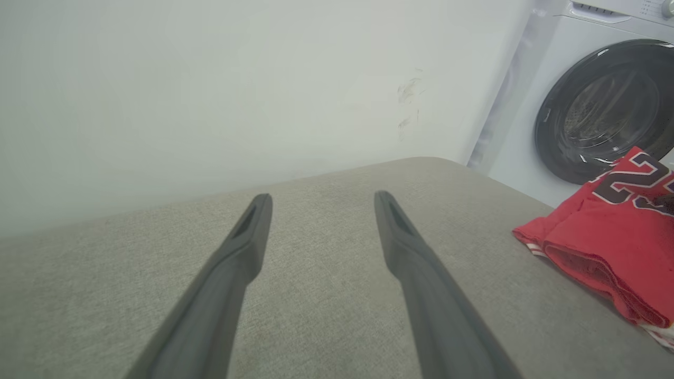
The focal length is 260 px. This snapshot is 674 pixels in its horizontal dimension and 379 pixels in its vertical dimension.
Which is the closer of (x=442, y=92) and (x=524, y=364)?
(x=524, y=364)

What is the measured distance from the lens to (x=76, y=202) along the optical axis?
1.289 feet

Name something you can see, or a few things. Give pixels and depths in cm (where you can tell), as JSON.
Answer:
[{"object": "garment", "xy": [607, 237]}, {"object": "white washing machine", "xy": [596, 104], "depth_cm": 77.6}, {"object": "pale wall", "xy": [210, 79], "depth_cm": 42.7}]

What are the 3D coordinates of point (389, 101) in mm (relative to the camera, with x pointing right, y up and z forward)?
(138, 236, 683)

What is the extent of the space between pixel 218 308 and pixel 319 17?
21.98 inches

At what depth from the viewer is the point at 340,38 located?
53.1cm

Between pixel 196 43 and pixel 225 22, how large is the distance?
0.187 feet

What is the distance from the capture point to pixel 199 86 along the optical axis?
423mm

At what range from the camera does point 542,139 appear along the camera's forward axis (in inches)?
34.14

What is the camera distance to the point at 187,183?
481 mm

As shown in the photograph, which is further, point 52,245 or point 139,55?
point 139,55

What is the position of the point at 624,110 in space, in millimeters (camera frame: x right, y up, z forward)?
(885, 244, 748)

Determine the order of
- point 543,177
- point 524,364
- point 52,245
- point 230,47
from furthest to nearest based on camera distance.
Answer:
point 543,177 → point 230,47 → point 52,245 → point 524,364

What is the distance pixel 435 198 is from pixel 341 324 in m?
0.264

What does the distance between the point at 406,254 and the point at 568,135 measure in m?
1.108

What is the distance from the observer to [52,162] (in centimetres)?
35.6

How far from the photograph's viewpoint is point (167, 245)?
250mm

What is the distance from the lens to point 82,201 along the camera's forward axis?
397 mm
